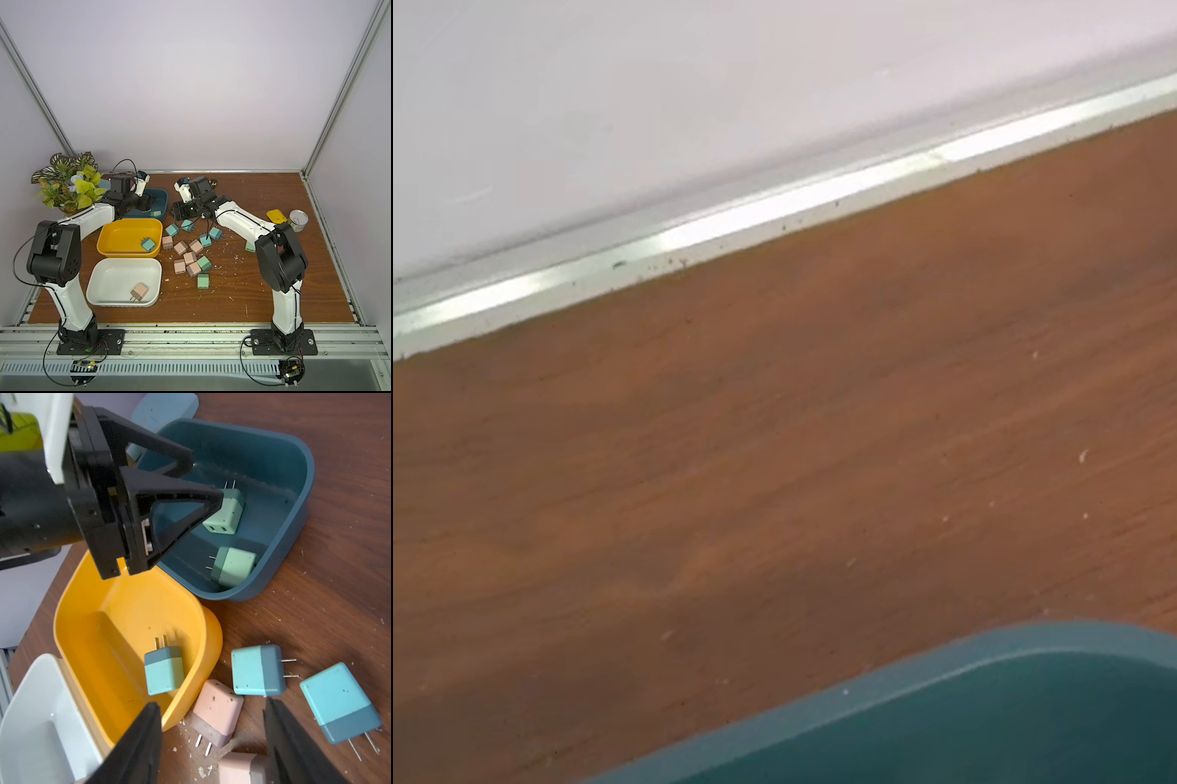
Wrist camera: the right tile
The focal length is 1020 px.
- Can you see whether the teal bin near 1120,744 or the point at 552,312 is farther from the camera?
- the point at 552,312
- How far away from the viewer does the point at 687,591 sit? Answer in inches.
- approximately 9.8 in
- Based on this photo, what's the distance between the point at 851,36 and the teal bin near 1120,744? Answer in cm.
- approximately 21.5 cm
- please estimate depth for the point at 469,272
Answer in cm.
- approximately 33.0 cm
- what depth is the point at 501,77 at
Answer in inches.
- approximately 12.0 in
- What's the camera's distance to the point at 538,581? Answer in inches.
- approximately 10.2 in
